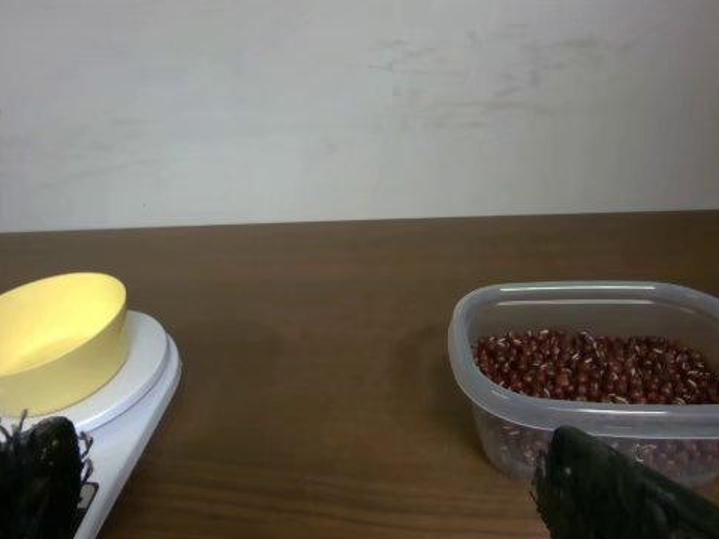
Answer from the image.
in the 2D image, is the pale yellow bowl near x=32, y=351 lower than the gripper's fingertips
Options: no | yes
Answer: no
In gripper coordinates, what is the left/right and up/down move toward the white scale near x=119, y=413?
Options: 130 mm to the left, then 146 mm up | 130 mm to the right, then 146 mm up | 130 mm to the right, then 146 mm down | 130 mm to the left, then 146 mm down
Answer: 130 mm to the left, then 146 mm down
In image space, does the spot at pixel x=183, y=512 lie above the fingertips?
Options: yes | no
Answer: no
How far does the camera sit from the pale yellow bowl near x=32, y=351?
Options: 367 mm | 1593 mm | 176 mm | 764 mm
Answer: 367 mm
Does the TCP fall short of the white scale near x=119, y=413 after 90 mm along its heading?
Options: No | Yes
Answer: Yes
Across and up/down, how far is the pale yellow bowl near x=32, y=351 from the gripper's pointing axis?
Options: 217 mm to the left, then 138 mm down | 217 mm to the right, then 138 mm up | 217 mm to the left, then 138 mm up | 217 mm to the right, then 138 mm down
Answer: 217 mm to the left, then 138 mm down
